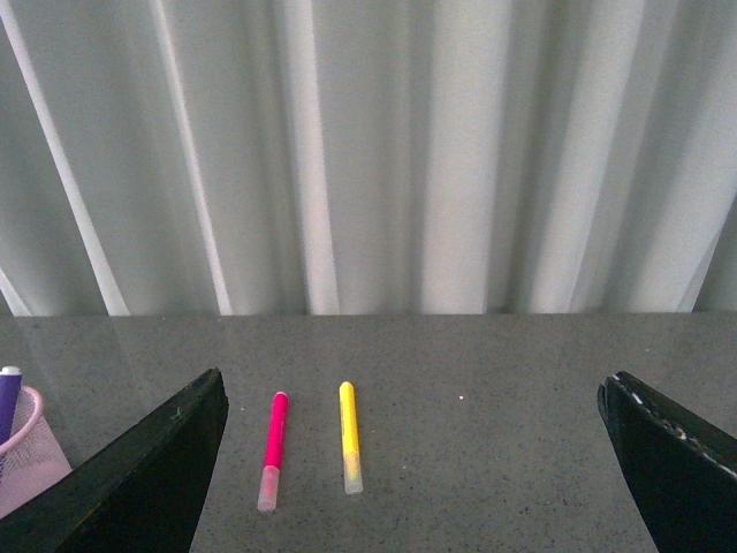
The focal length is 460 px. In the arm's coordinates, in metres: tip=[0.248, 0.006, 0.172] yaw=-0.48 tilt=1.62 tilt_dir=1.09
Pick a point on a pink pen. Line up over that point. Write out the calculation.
Pink pen: at (274, 442)
Where the gripper would land: below the picture
Offset right in the picture ~ -0.108 m
Offset up in the picture ~ 0.240 m
Picture right, in the arm's axes = (cos(yaw), sin(yaw)) = (cos(-0.48), sin(-0.48)) = (0.887, -0.462)
Picture up, in the arm's axes = (-sin(yaw), cos(yaw)) = (0.462, 0.887)
Move = offset right * picture right + offset up * picture up = -0.108 * (0.887, -0.462) + 0.240 * (0.462, 0.887) = (0.015, 0.263) m
Target = tip + move = (0.248, 0.006) + (0.015, 0.263) = (0.263, 0.269) m
Length of the move = sqrt(0.015**2 + 0.263**2) = 0.263 m
Lined up already (within 0.02 m)? 0.263 >= 0.02, so no
